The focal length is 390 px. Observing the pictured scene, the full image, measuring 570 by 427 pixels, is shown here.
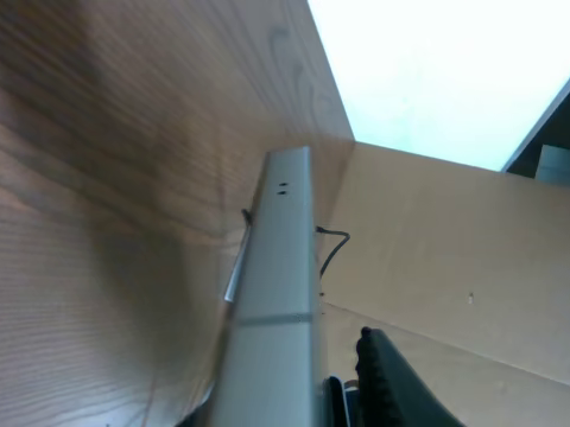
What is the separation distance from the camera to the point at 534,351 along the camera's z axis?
29.00 inches

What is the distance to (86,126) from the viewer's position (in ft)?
0.887

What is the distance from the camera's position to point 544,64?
1.557 ft

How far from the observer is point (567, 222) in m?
0.765

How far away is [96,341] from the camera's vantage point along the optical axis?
1.110 feet

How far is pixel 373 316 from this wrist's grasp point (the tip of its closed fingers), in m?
0.819

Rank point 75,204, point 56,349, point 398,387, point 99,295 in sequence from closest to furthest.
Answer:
point 398,387, point 75,204, point 56,349, point 99,295

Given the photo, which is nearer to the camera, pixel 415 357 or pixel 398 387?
pixel 398 387

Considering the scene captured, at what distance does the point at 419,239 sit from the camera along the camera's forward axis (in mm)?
870

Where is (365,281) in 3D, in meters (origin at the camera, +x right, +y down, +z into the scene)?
(0.189, 0.160, 0.889)

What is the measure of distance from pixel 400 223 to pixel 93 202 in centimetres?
72.8

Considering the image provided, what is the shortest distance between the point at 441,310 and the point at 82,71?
79.4cm

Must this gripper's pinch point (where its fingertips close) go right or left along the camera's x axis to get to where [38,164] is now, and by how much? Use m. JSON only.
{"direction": "left", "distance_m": 0.158}

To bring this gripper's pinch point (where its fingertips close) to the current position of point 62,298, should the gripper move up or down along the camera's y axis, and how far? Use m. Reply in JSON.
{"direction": "down", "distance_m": 0.028}

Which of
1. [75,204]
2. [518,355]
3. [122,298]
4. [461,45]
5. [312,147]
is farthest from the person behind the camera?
[518,355]

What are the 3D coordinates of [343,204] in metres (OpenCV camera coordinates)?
(0.148, -0.022, 0.950)

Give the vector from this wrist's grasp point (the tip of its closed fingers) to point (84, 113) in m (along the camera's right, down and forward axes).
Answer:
(-0.140, -0.100, 0.172)

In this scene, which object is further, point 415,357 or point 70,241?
point 415,357

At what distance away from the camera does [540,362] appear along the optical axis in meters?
0.729

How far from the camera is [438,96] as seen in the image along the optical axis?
640mm

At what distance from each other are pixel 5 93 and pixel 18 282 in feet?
0.381

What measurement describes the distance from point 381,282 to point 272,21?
0.621m

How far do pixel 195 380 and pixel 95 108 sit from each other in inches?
15.50

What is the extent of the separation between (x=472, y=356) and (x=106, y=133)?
31.55 inches

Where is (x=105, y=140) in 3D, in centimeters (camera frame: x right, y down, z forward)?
(-12.7, -5.2, 28.8)

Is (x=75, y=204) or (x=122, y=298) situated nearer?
(x=75, y=204)

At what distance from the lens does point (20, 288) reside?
0.262 metres
